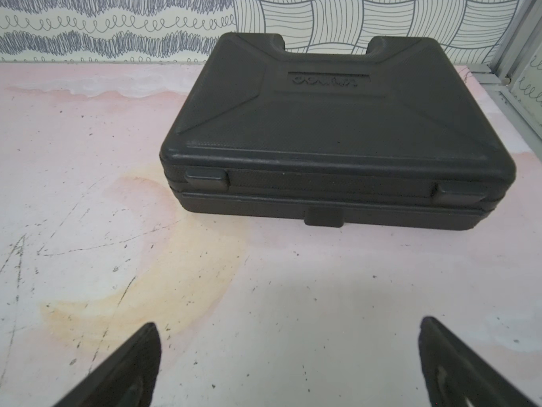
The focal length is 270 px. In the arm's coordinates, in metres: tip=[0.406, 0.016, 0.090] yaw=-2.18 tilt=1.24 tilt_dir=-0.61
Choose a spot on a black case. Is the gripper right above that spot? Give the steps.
Black case: at (336, 132)
Going straight down, the gripper lands at: (286, 382)
Error right in the picture ≈ 0.033 m
Error up in the picture ≈ 0.119 m
Picture right, in the arm's axes = (cos(yaw), sin(yaw)) = (cos(-2.18), sin(-2.18)) = (-0.572, -0.820)
Picture up, in the arm's axes = (-sin(yaw), cos(yaw)) = (0.820, -0.572)
Move = error right × picture right + error up × picture up = 0.033 × (-0.572, -0.820) + 0.119 × (0.820, -0.572) = (0.079, -0.095) m
Target = tip + move = (0.406, 0.016) + (0.079, -0.095) = (0.485, -0.079) m
Length of the move = √(0.079² + (-0.095)²) = 0.124 m
Lined up (within 0.02 m)? 0.124 ≥ 0.02, so no
